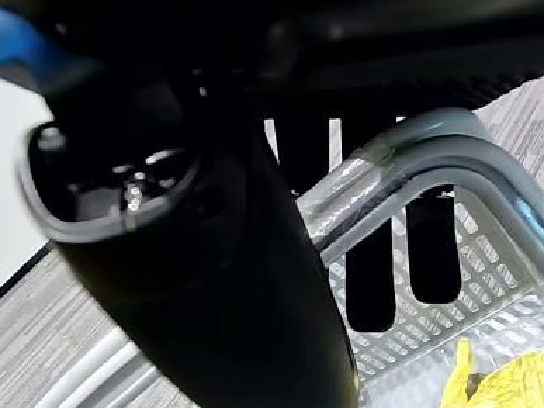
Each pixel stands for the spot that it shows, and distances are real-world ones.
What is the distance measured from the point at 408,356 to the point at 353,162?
306 mm

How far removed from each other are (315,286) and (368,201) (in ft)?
0.118

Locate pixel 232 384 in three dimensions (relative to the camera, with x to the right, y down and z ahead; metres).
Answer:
(-0.006, 0.030, 0.069)

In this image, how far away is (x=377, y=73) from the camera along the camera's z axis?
0.064 metres

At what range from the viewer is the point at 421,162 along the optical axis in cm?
9.3

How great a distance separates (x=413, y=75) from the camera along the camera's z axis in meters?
0.065

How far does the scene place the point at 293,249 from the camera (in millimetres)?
63

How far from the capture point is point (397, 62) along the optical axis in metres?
0.062

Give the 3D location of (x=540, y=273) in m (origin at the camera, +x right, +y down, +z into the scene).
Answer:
(0.067, 0.017, 0.097)

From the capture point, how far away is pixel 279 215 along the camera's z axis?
2.44 inches

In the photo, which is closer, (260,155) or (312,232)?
(260,155)

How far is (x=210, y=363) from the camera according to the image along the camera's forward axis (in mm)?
67

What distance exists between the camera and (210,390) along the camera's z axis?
0.070m

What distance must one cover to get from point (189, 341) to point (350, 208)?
0.050 m

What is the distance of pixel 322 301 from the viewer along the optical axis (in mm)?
70

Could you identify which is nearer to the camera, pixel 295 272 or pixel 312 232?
pixel 295 272

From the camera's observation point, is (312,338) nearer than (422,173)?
Yes

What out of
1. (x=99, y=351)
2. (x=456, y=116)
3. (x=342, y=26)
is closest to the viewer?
(x=342, y=26)

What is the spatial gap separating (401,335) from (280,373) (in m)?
0.314

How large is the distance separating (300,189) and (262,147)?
2.29 inches

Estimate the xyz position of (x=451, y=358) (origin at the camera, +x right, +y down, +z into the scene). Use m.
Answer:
(0.154, 0.131, 0.336)

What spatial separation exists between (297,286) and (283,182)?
1.6cm

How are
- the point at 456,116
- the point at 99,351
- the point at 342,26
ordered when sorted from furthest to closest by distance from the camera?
the point at 99,351, the point at 456,116, the point at 342,26
